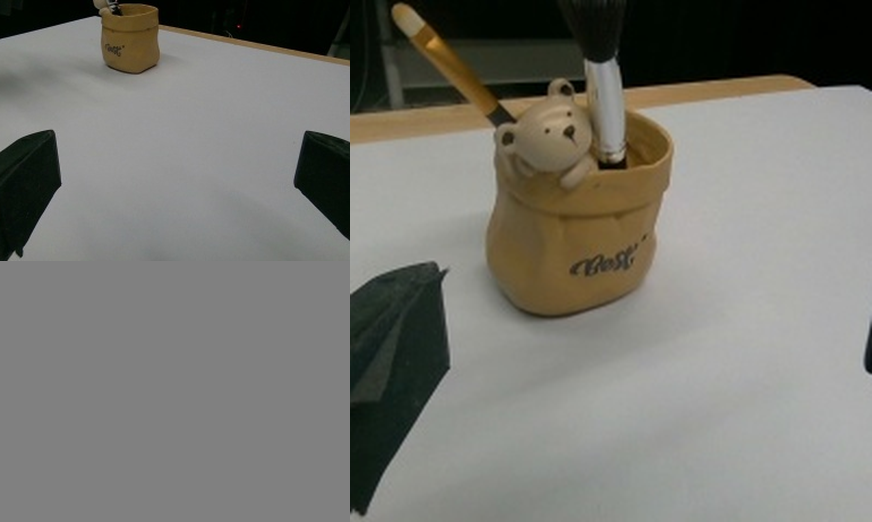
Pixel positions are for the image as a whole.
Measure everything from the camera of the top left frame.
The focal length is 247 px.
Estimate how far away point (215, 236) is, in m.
0.147
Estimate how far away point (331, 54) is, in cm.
140.5
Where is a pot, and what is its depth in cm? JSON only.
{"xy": [131, 40], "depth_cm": 31.5}
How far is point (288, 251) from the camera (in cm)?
13.8
